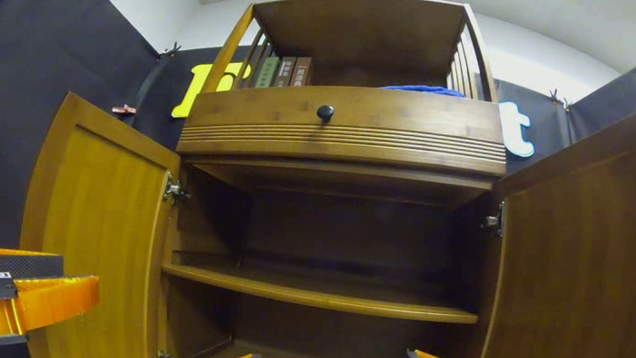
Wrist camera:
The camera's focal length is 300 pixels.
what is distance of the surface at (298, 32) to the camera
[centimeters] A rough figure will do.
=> 83
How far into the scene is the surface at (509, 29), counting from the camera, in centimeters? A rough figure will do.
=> 151
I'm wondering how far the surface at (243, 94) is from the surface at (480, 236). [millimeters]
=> 504
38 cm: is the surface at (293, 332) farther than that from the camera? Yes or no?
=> yes
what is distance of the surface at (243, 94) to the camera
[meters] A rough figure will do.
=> 0.53
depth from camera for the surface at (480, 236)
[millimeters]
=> 407
